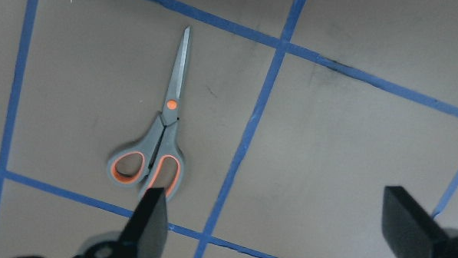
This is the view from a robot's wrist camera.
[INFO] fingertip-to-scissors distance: 9 inches
